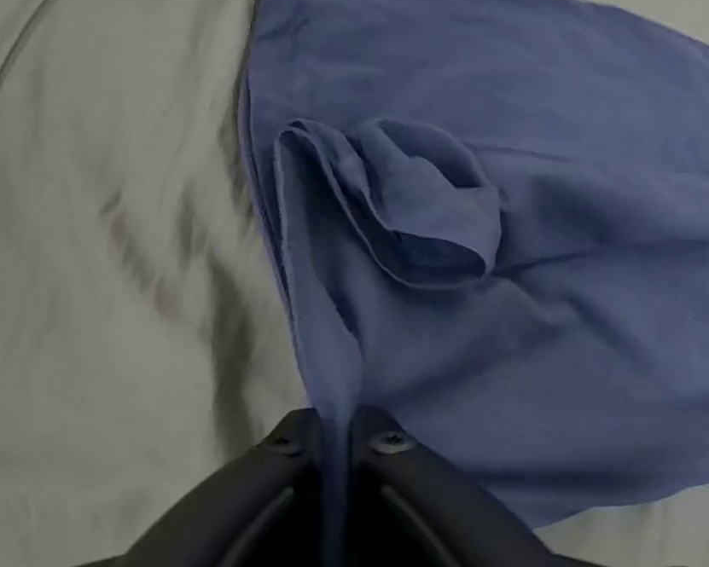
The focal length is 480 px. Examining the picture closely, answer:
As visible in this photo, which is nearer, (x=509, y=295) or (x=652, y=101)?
(x=509, y=295)

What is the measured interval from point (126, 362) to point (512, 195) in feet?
0.513

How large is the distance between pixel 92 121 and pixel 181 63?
4.7cm

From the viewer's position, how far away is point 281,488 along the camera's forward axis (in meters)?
0.079

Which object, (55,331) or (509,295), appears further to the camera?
(509,295)

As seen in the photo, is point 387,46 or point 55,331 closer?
point 55,331

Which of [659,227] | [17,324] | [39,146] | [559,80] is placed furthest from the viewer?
[559,80]

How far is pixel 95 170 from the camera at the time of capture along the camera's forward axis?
168mm

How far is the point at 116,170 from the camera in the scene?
0.170 meters

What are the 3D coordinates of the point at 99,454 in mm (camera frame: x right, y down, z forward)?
(-82, 59, 140)

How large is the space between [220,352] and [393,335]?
0.189 ft

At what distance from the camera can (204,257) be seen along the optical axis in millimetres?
167

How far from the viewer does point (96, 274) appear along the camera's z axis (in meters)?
0.157

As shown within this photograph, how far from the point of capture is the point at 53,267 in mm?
154

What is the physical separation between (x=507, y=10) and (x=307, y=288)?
0.204 meters

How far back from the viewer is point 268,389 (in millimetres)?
158

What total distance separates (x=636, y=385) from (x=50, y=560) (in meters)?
0.224

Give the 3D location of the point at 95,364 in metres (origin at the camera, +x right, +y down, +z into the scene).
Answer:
(-0.086, 0.030, 0.148)

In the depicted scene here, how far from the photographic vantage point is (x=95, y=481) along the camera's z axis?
0.137m

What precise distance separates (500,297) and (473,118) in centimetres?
8.4

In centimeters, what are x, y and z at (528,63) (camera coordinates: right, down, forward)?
(9.3, -11.2, 22.5)

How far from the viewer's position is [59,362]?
5.71 inches

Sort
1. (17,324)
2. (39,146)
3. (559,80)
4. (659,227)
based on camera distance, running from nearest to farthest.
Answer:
(17,324)
(39,146)
(659,227)
(559,80)
